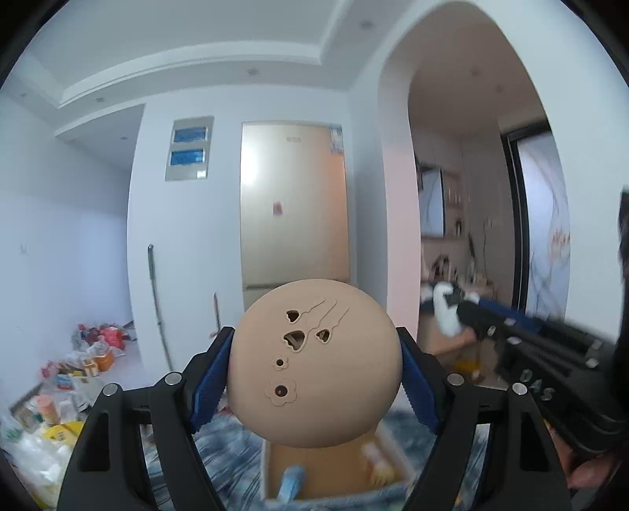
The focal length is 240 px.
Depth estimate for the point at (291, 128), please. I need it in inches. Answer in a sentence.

The camera sees the point at (291, 128) at a depth of 42.9 inches.

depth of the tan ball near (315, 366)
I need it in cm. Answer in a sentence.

From the lens, the tan ball near (315, 366) is about 9.2 centimeters away.

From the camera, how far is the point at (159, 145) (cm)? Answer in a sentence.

The point at (159, 145) sits 137.1 centimeters from the camera.

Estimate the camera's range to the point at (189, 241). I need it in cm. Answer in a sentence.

The point at (189, 241) lies at roughly 148.6 centimeters from the camera.

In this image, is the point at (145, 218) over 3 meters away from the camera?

no

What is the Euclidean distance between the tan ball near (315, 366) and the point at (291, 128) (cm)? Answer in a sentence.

The tan ball near (315, 366) and the point at (291, 128) are 124.4 centimeters apart.

